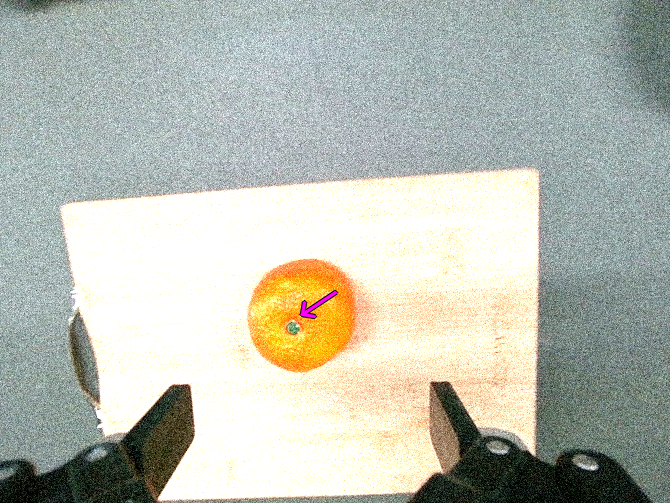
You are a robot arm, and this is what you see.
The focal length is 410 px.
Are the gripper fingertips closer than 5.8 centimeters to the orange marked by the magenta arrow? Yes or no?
No
